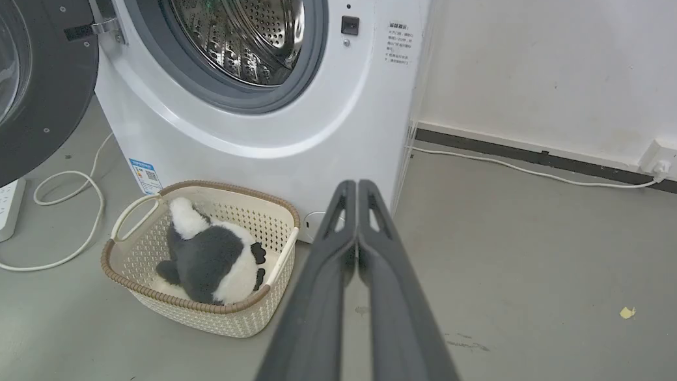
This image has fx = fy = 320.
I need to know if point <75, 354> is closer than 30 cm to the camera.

no

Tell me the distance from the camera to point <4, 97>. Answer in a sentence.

Along the camera's viewing axis, point <4, 97> is 45 cm out.

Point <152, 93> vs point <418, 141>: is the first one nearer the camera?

yes

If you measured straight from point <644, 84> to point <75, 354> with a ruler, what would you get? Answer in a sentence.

Point <644, 84> and point <75, 354> sit about 134 cm from each other.

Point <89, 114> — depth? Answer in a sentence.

The photo places point <89, 114> at a depth of 113 cm.

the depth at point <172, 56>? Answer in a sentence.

The camera sees point <172, 56> at a depth of 53 cm.

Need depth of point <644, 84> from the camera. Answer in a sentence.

The distance from the camera to point <644, 84> is 73 cm.

